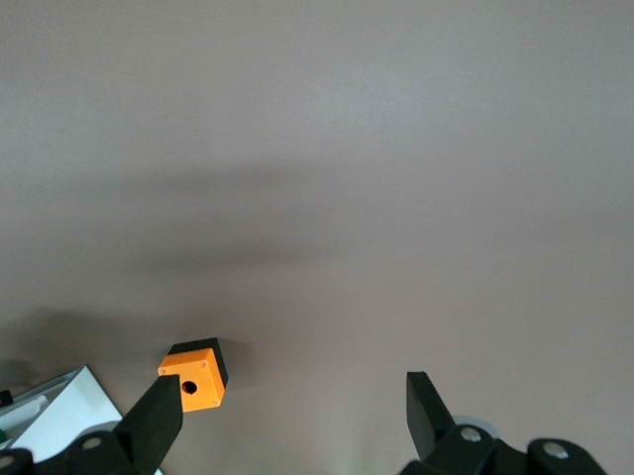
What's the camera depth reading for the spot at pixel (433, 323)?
59.0 cm.
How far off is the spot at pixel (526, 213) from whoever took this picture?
54.5 cm.
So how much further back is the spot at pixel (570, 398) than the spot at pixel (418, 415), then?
49.8 cm.
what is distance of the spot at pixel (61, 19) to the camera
46.5 cm.
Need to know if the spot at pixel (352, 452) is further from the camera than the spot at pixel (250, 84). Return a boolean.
True
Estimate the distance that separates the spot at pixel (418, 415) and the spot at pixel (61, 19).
58.4 cm.
